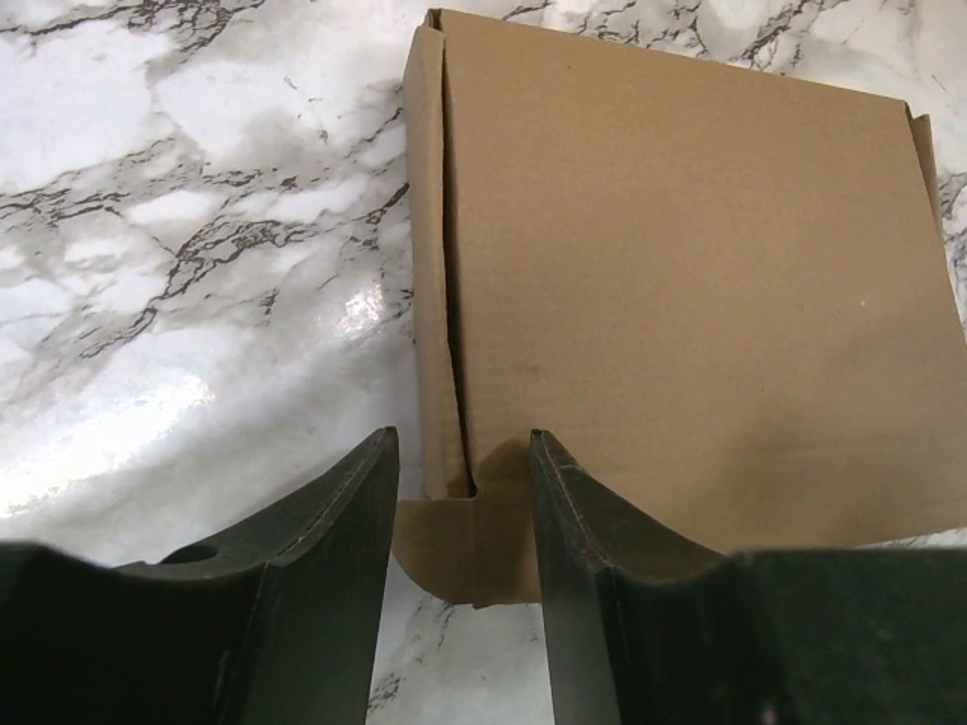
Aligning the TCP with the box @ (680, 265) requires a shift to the right.
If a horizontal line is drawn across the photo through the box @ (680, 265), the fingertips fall below it.
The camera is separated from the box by 18 centimetres.
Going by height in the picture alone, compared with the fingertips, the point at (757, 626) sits lower.
